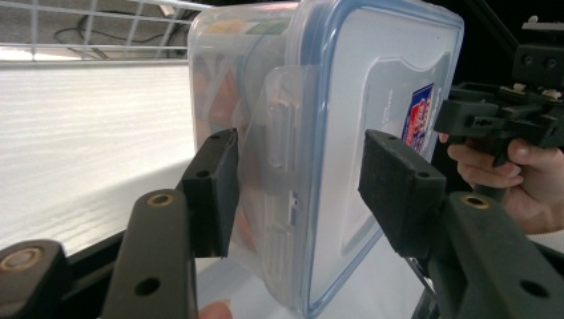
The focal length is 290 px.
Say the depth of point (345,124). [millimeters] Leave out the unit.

125

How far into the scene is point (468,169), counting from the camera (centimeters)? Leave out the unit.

26.0

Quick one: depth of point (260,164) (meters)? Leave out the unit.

0.124

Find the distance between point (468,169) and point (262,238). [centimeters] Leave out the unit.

21.7

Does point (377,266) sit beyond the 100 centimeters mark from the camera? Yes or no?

no

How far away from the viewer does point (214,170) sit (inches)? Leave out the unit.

3.3

